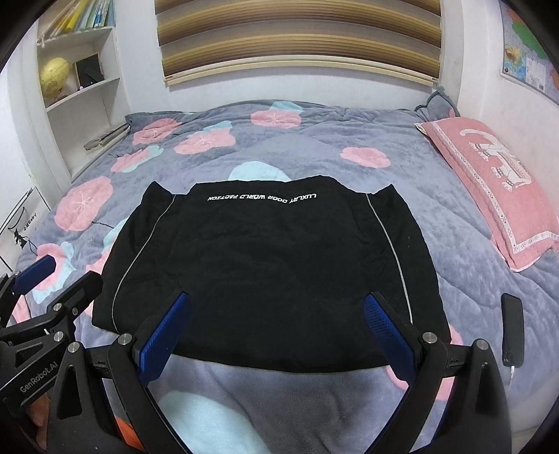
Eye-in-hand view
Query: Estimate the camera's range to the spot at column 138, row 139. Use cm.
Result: 83.3 cm, roughly.
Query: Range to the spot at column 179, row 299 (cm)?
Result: Depth: 9.8 cm.
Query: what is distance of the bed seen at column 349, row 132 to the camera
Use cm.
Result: The bed seen at column 349, row 132 sits about 70.6 cm away.
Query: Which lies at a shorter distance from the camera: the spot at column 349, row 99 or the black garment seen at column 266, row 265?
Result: The black garment seen at column 266, row 265 is closer.
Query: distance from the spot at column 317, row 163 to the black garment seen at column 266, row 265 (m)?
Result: About 0.404 m apart.
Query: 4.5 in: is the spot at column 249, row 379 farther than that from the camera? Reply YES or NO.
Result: YES.
